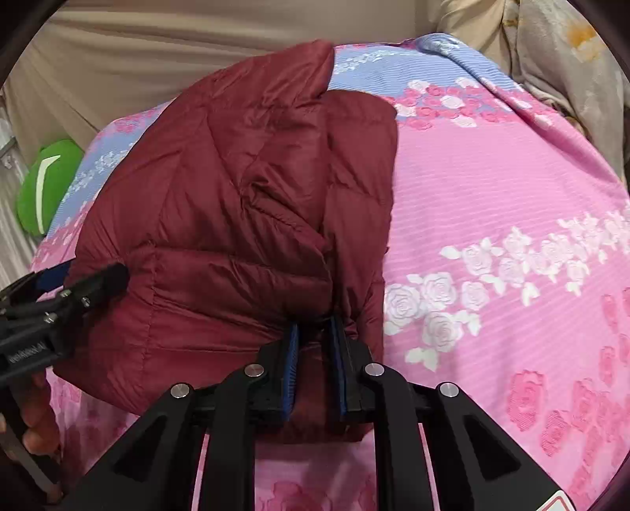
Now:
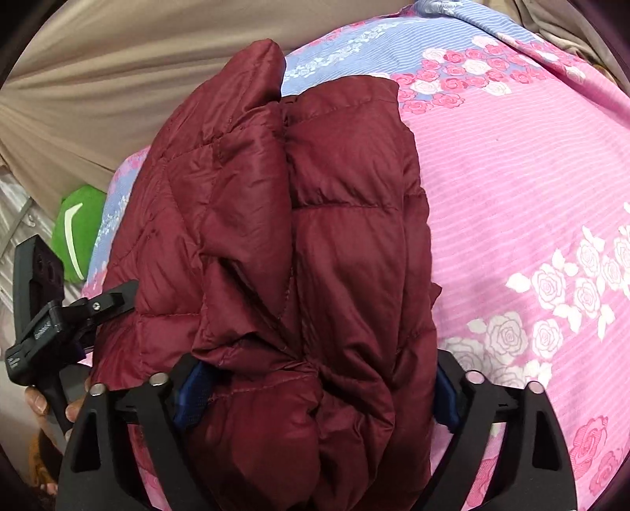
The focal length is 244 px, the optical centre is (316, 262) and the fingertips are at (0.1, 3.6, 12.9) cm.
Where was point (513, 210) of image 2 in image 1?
[451, 206]
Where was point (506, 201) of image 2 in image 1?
[446, 199]
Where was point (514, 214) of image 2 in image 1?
[451, 208]
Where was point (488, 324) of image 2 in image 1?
[424, 278]
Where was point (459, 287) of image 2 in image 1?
[402, 250]
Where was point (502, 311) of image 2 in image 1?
[436, 270]
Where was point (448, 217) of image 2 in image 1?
[398, 203]
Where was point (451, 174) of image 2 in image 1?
[406, 175]
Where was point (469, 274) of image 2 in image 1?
[410, 242]
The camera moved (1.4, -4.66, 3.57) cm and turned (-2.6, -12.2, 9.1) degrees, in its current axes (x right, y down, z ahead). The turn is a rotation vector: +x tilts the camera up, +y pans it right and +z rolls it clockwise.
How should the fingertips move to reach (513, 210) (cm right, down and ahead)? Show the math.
In image 1: (451, 206)
Lens distortion: significant, but it mostly cancels in the depth
Corrected for the turn = (451, 206) rotated by (2.6, 12.2, -9.1) degrees = (518, 155)
Parallax in y = 155 - 210 = -55 px
Pixels from centre = 155 - 262 = -107 px
Depth = (focal length · move down - pixels from centre · move ahead) / parallax = (244 · (-4.66) - (-107) · 3.57) / (-55) = (-1137.04 - (-381.99)) / (-55) = -755.05 / (-55) = 13.7 cm
Right of the camera ≈ 15.0 cm
Down from the camera ≈ -4.0 cm
Offset = (right, down, depth) - fingertips = (15.0, -4.0, 13.7) - (0.1, 3.6, 12.9) = (14.9, -7.6, 0.8) cm
Between the fingers? no
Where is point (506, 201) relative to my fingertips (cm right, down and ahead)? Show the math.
In image 1: (446, 199)
Lens distortion: significant, but it mostly cancels in the depth
Corrected for the turn = (446, 199) rotated by (2.6, 12.2, -9.1) degrees = (510, 149)
Parallax in y = 149 - 201 = -52 px
Pixels from centre = 149 - 262 = -113 px
Depth = (focal length · move down - pixels from centre · move ahead) / parallax = (244 · (-4.66) - (-113) · 3.57) / (-52) = (-1137.04 - (-403.41)) / (-52) = -733.63 / (-52) = 14.1 cm
Right of the camera ≈ 14.6 cm
Down from the camera ≈ -4.7 cm
Offset = (right, down, depth) - fingertips = (14.6, -4.7, 14.1) - (0.1, 3.6, 12.9) = (14.5, -8.3, 1.2) cm
Between the fingers? no
